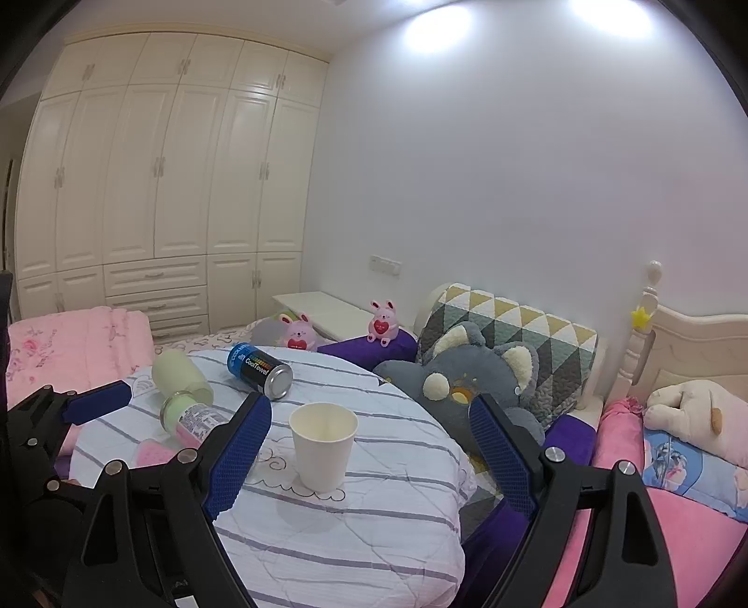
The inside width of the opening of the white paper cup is 68 mm.
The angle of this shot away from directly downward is 75°.
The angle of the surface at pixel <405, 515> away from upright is 90°.
